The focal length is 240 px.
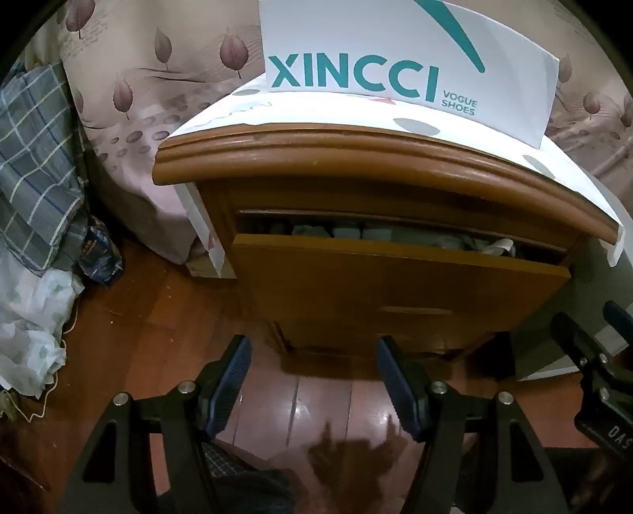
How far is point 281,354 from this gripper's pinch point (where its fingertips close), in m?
0.429

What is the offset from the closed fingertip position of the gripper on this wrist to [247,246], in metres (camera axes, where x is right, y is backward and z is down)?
(-0.061, -0.089, -0.059)

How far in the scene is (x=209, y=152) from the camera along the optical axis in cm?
14.2

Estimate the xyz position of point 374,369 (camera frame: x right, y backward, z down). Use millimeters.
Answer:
(135, -494, 213)

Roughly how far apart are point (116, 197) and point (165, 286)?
0.350m

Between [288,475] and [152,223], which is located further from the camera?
[152,223]

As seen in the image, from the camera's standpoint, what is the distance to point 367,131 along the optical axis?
0.127 m

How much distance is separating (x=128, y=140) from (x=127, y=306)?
0.505 m

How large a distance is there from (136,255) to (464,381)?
3.681ft

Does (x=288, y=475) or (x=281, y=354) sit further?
(x=281, y=354)

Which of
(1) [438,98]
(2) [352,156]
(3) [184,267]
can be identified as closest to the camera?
(2) [352,156]

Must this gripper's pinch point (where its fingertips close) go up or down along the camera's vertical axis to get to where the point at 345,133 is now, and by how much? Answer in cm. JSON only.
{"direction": "up", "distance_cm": 12.0}

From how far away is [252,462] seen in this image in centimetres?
37.6

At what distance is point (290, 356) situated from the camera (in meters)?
0.522

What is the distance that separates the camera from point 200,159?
144mm

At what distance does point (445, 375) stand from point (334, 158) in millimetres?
540

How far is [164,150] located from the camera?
5.51 inches

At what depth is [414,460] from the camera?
361mm

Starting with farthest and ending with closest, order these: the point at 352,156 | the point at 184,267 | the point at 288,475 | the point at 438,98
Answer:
the point at 184,267
the point at 288,475
the point at 438,98
the point at 352,156

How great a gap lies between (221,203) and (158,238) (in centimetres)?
51.8

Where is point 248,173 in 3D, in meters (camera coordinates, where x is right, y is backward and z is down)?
(-0.043, -0.149, -0.067)

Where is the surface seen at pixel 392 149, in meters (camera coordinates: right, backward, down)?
(0.048, -0.128, -0.075)

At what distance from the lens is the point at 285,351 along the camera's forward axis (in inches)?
20.56

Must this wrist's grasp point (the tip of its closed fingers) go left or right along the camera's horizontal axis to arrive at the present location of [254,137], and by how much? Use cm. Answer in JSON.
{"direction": "left", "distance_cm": 3.8}

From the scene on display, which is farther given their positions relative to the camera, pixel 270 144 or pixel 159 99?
pixel 159 99

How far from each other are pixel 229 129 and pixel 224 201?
0.085 metres

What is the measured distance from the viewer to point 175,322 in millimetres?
578
